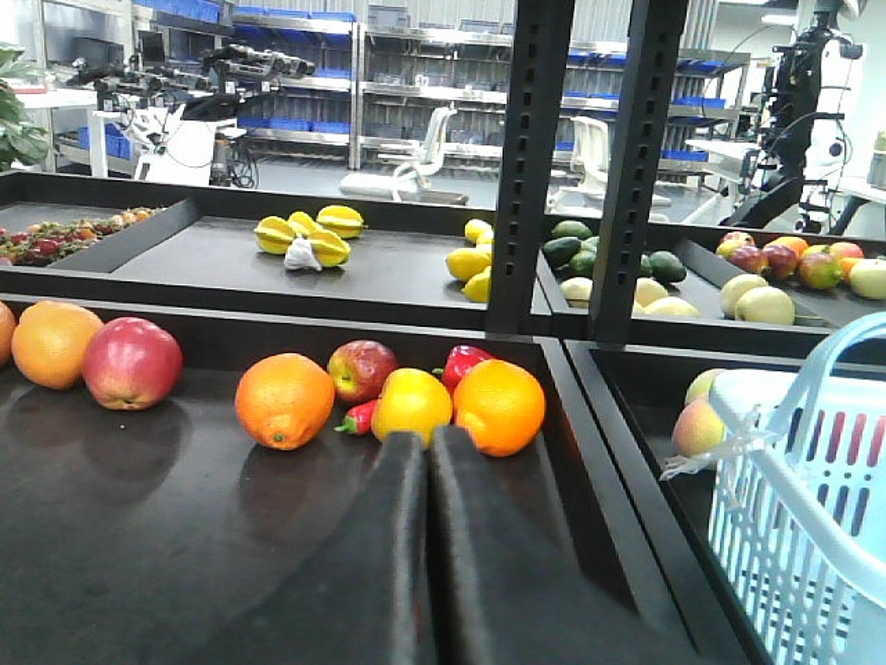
Prompt: If the orange at 284,401 were nudged slightly to the right from the camera's view, would the orange at 284,401 and the apple end up further apart or closer together?
A. closer together
B. further apart
Response: B.

Prompt: The arm must reach the apple, starting from the orange at 284,401; which direction across the image is that, left or right?
A. right
B. left
Response: B.

